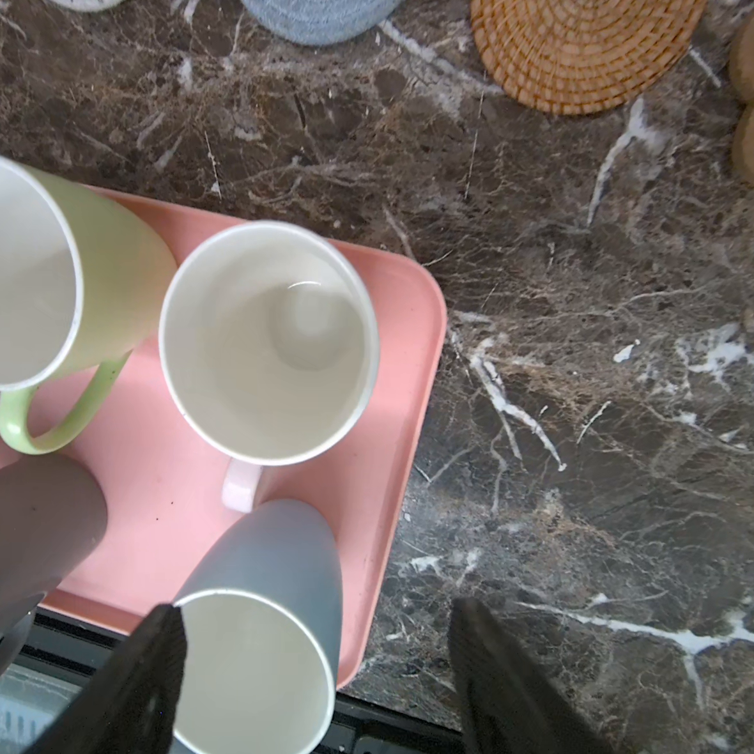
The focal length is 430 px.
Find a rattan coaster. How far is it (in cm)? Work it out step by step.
Pixel: (571, 57)
Edge pixels: (482, 57), (680, 57)
Size in pixels = 680 - 482 = 198 px
Actual size ≈ 9.2 cm
Distance = focal length * actual size / size in pixels = 430 * 9.2 / 198 = 20.0 cm
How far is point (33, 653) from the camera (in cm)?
33.2
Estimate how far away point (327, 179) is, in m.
0.240
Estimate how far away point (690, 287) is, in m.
0.224
